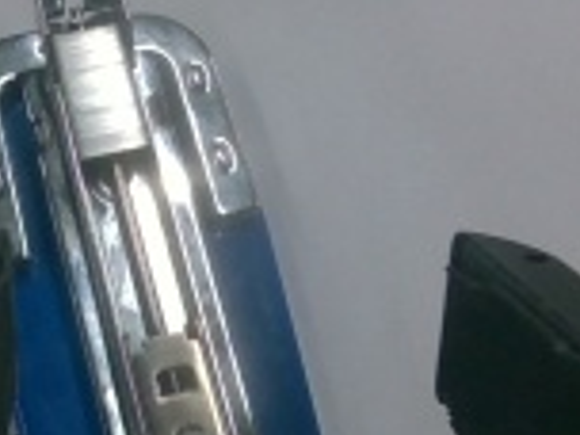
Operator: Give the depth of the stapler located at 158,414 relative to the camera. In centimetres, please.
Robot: The stapler located at 158,414 has a depth from the camera of 12.7 centimetres.
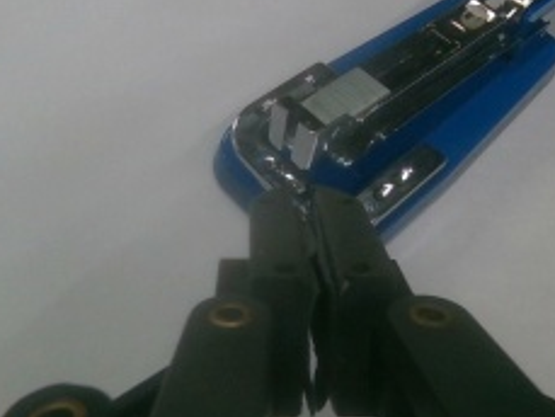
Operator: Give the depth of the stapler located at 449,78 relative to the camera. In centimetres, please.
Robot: The stapler located at 449,78 has a depth from the camera of 16.4 centimetres.
